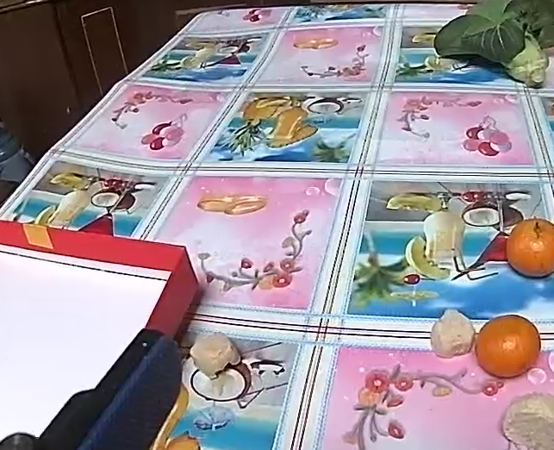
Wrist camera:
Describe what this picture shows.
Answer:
A table covered with a colorful patterned tablecloth holds round orange fruits, pale beige chunks, a leafy green vegetable and a red-edged box with a white interior.
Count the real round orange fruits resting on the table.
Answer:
Two oranges.
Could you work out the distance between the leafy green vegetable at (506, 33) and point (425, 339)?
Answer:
about 34.4cm
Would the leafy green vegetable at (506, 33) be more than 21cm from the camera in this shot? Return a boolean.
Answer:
true
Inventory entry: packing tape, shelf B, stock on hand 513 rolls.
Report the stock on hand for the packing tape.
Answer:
The stock on hand is 513 rolls.
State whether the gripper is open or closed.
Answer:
It isn't clear from this view whether the gripper is open or closed.
